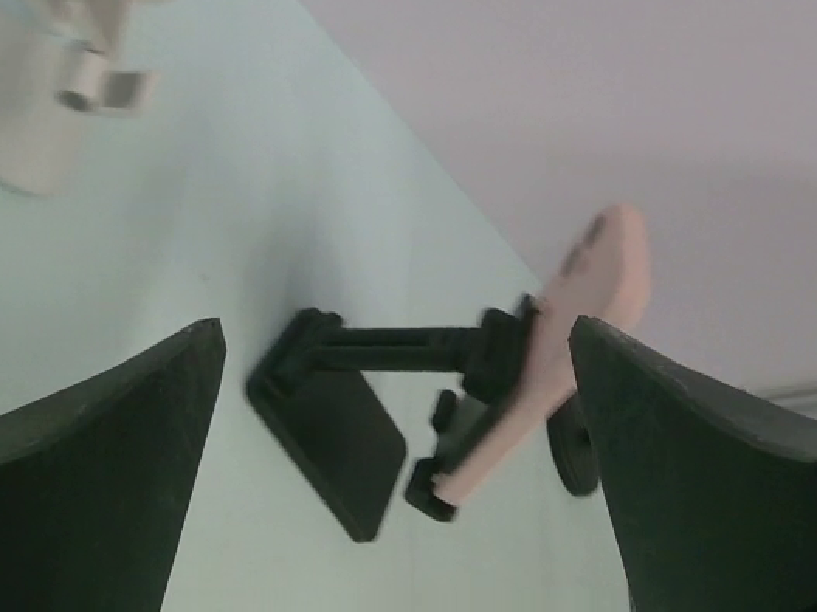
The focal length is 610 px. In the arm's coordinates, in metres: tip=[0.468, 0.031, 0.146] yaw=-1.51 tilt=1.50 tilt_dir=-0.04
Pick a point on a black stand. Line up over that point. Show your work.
Black stand: pixel (309, 391)
Where the gripper would land: (80, 415)
Error right in the picture ≈ 0.110 m
Error up in the picture ≈ 0.038 m
Picture right, in the arm's axes = (cos(yaw), sin(yaw)) = (cos(-1.51), sin(-1.51)) = (0.061, -0.998)
Picture up, in the arm's axes = (-sin(yaw), cos(yaw)) = (0.998, 0.061)
Move = error right × picture right + error up × picture up = 0.110 × (0.061, -0.998) + 0.038 × (0.998, 0.061) = (0.045, -0.107) m
Goal = tip + move = (0.468, 0.031) + (0.045, -0.107) = (0.513, -0.076) m
Distance to move = √(0.045² + (-0.107)²) = 0.116 m
Lined up already (within 0.02 m)? 0.116 ≥ 0.02, so no
